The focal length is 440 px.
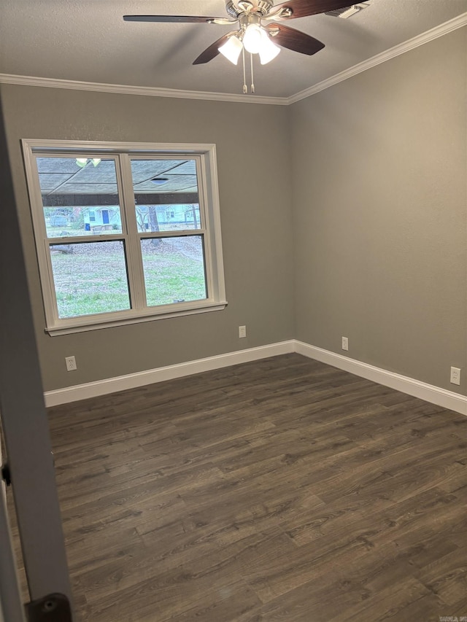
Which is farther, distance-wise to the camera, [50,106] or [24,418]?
[50,106]

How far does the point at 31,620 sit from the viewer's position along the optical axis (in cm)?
50

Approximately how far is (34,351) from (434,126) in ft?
11.1

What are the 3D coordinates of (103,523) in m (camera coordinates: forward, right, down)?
(2.25, -0.67, 1.10)

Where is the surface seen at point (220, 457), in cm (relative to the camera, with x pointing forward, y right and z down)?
(279, -9, 94)

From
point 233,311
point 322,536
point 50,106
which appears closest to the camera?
point 322,536

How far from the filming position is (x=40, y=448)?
490 mm

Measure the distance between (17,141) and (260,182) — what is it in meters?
2.23

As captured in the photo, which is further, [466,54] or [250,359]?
[250,359]

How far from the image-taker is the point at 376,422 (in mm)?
3121

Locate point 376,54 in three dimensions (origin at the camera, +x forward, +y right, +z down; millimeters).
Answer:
(3328, 1091, -1965)

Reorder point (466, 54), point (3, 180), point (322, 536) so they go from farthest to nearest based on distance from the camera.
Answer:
point (466, 54), point (322, 536), point (3, 180)

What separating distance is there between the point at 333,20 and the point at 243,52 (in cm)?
67

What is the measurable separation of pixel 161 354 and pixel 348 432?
6.44 ft

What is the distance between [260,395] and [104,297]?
167 centimetres

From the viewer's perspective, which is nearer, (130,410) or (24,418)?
(24,418)

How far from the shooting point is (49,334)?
3682mm

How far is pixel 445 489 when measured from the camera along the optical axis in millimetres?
2320

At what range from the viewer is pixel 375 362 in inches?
153

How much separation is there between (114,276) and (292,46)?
242 cm

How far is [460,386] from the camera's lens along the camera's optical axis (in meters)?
3.19

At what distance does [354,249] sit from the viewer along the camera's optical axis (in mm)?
3941

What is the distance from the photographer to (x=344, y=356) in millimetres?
4238
